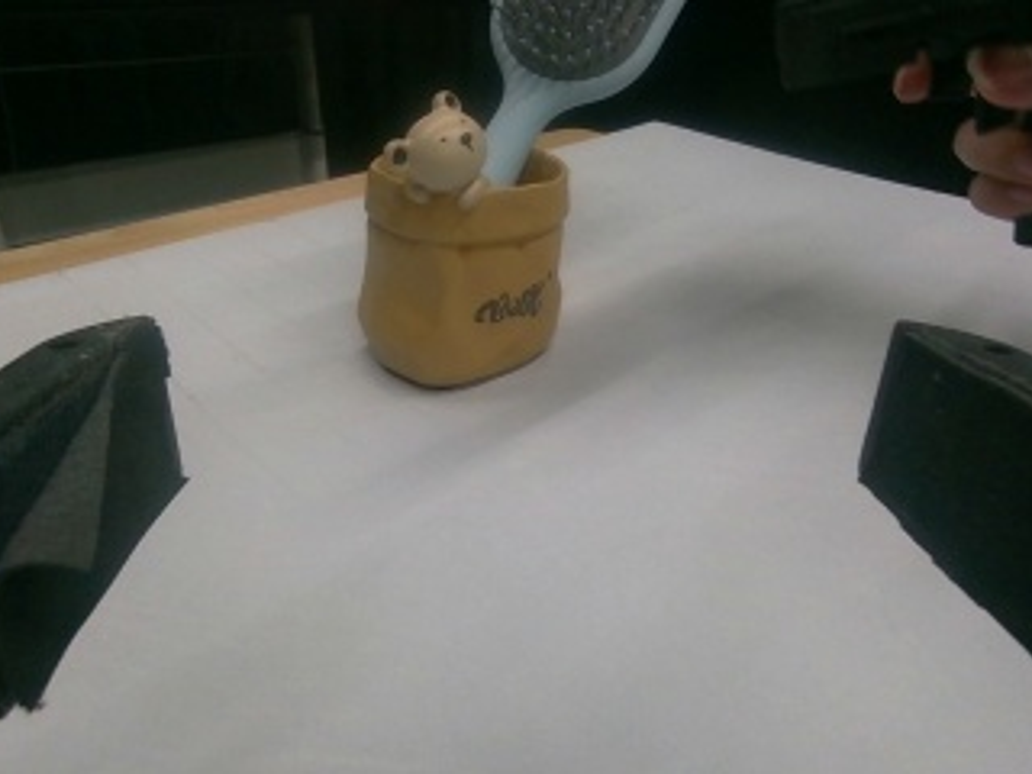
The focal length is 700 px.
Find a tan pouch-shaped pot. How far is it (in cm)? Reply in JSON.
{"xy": [462, 266], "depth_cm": 24.7}
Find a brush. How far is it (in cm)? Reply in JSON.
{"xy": [575, 46], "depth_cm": 25.8}
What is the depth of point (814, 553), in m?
0.209
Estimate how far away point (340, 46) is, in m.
1.757
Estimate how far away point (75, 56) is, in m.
1.491
